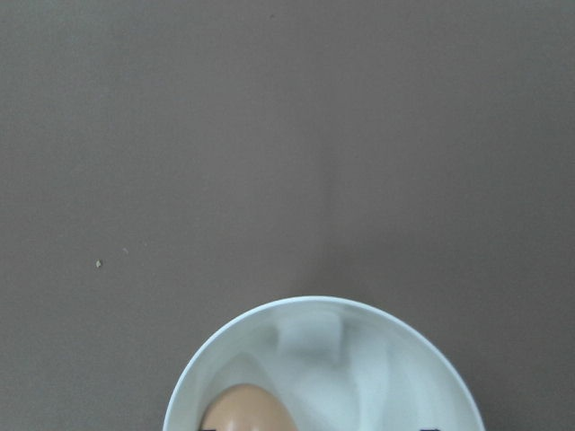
1. Give an estimate of the distance between pixel [558, 158] and pixel [392, 301]. (Unit: inches)
4.0 in
2. At what distance from the camera does pixel [366, 31] appear in inches?
8.2 in
3. For this image, determine the depth of pixel [528, 398]. (Unit: inches)
7.4 in
